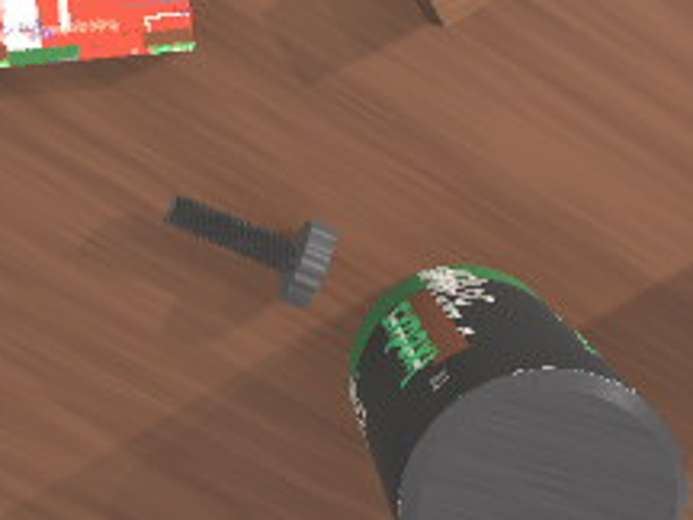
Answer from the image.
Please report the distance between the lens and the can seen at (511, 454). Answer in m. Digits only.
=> 0.289
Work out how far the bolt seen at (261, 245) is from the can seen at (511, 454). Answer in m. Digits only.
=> 0.113
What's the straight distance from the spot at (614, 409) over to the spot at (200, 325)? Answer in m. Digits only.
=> 0.151
